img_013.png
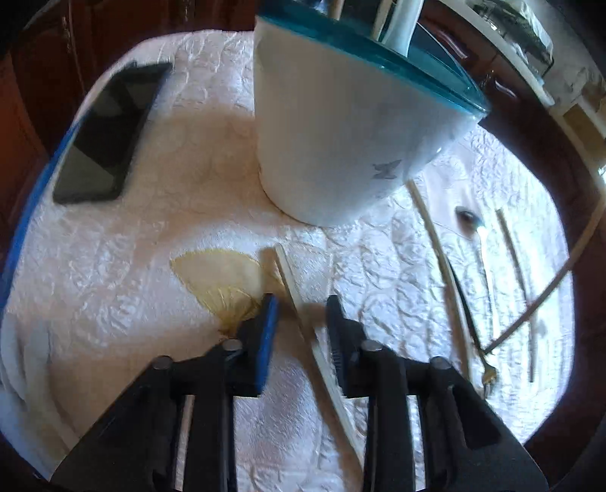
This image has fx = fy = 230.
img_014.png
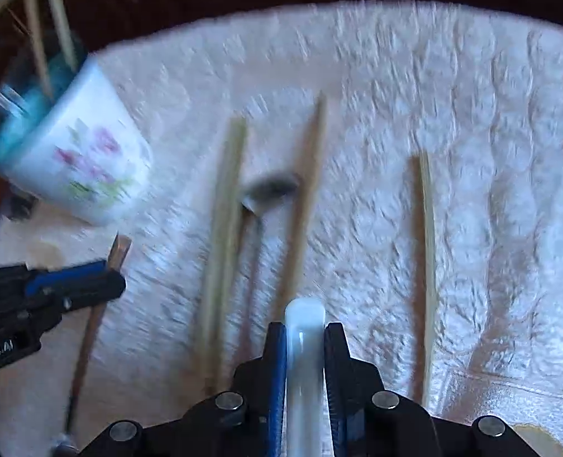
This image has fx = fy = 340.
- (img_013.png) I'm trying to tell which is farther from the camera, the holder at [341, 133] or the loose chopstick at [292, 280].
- The loose chopstick.
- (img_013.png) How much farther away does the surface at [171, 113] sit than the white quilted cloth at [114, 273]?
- 1.9 inches.
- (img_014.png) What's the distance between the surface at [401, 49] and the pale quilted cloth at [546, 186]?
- 5.1 inches.
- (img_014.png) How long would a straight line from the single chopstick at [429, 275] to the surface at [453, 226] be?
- 1.3 inches.
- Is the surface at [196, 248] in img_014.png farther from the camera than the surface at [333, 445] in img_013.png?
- Yep.
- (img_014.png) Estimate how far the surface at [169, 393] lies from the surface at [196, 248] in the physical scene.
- 3.7 inches.
